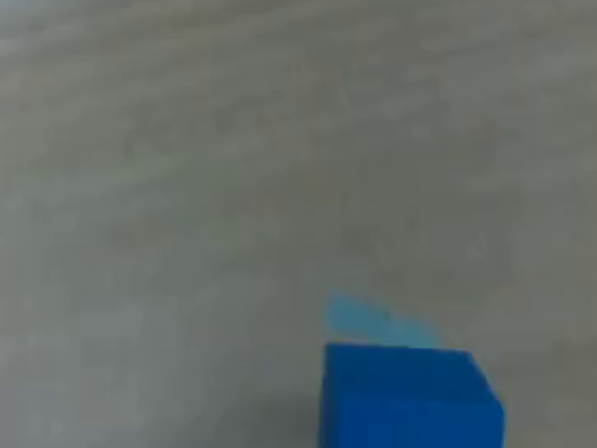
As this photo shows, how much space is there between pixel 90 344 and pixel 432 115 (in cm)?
8.3

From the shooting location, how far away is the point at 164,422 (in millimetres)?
210

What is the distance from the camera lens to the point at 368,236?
0.664 feet

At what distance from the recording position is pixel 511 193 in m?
0.202

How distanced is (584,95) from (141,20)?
8.6 cm

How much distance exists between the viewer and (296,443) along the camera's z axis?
0.213 meters

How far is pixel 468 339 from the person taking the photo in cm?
20.9

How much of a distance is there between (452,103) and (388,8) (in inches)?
0.88

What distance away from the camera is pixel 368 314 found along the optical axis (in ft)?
0.678

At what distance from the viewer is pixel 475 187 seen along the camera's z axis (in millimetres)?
201

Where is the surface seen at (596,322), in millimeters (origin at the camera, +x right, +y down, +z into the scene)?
(59, 20, 209)

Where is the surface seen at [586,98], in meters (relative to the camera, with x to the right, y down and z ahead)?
(0.055, -0.024, 0.198)

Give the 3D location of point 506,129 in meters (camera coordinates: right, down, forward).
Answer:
(0.040, -0.018, 0.198)

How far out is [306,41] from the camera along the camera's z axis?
0.192 meters

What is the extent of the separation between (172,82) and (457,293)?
7.1cm

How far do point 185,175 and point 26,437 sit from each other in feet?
0.217

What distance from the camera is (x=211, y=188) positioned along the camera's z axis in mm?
198

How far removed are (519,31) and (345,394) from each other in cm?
8.4
